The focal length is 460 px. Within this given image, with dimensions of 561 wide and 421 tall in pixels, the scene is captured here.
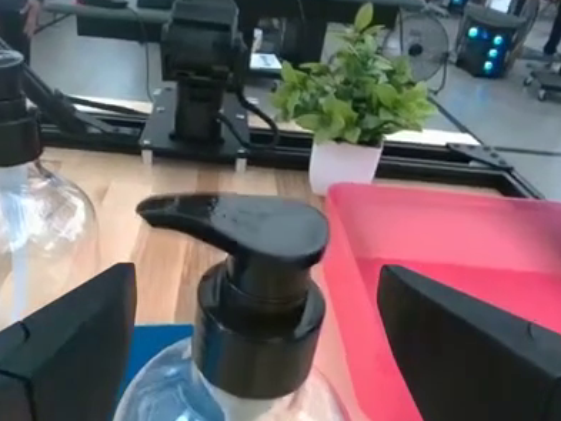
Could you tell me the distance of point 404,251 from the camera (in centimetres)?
43.1

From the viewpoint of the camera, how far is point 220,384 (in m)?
0.10

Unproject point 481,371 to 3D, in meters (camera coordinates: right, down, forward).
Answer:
(0.031, 0.025, 0.077)

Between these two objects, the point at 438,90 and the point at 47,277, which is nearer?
the point at 47,277

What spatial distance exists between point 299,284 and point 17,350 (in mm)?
51

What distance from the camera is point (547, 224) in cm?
43.7

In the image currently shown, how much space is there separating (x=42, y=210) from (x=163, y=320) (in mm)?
155

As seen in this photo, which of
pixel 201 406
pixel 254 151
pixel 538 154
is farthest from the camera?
pixel 538 154

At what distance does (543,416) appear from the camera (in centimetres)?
6.6

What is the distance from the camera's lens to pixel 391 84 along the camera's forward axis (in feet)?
1.55

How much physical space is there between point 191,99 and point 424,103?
24.0cm

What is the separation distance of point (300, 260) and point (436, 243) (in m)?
0.37

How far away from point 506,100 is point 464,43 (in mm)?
909

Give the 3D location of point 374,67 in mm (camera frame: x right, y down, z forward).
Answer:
(88, -136, 454)

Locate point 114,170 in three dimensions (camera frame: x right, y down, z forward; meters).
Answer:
(-0.186, -0.045, 0.498)

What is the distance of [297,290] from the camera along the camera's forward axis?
0.09 metres

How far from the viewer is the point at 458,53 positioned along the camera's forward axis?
4.84 metres

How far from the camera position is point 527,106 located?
4.11 m

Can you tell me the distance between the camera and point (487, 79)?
4851mm

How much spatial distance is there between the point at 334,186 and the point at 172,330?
177mm

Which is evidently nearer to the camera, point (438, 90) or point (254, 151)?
point (254, 151)

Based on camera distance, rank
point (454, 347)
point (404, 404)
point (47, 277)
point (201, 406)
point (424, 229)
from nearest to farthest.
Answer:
point (454, 347) → point (201, 406) → point (47, 277) → point (404, 404) → point (424, 229)
